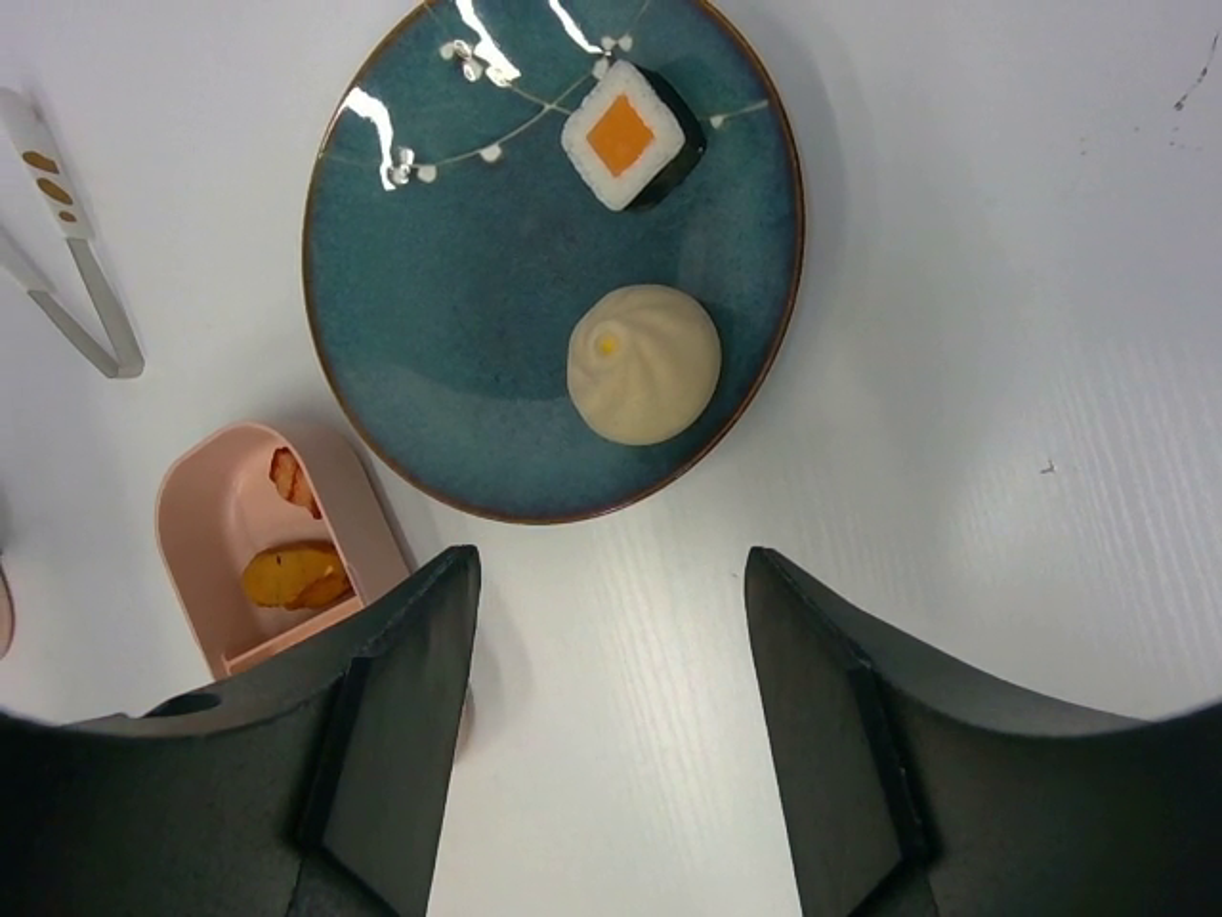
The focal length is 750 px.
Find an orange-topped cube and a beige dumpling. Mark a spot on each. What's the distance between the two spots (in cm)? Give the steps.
Orange-topped cube: pixel (621, 138), depth ≈ 26.6 cm
Beige dumpling: pixel (642, 348), depth ≈ 25.4 cm
Gap in the image plane ≈ 7.8 cm
Depth gap = 26.6 − 25.4 = 1.2 cm
Total distance = √(gap in the image plane² + depth gap²) = √(7.8² + 1.2²) = 7.9 cm
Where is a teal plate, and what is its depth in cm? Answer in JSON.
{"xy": [461, 247], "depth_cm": 32.1}
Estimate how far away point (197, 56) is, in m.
0.374
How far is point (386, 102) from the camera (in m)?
0.310
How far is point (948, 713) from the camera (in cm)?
6.7
